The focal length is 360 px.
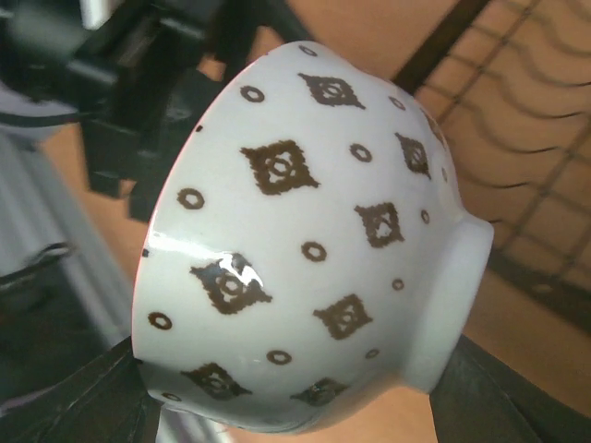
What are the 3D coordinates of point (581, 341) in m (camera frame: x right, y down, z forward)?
(0.192, 0.081, 0.239)

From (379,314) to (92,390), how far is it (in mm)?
52

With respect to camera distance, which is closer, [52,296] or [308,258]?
[308,258]

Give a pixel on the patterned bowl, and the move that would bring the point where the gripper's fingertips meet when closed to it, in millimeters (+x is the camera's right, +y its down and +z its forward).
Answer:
[305,231], offset (2, -32, -32)

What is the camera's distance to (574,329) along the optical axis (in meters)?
0.24

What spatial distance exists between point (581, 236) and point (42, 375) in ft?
1.35

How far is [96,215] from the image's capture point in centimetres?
37.3

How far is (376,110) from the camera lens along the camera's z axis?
7.5 cm

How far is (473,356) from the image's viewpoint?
0.07 metres

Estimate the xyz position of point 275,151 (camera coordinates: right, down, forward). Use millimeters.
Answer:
(-3, -12, 66)

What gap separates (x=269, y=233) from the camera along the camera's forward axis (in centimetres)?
6.3

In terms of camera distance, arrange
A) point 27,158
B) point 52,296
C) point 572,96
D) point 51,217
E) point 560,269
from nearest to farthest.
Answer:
1. point 560,269
2. point 572,96
3. point 52,296
4. point 51,217
5. point 27,158

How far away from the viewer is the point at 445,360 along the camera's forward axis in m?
0.08

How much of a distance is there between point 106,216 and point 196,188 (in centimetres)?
35.0

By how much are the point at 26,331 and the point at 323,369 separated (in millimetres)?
301

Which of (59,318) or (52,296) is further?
(52,296)

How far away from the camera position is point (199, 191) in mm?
64

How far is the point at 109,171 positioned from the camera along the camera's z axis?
12.9 cm
